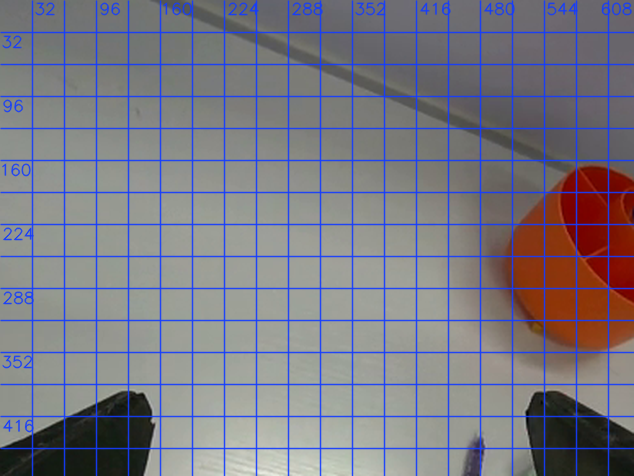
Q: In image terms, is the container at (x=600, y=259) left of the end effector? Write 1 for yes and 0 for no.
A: 0
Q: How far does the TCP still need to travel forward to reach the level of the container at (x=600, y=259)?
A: Approx. 0.293 metres
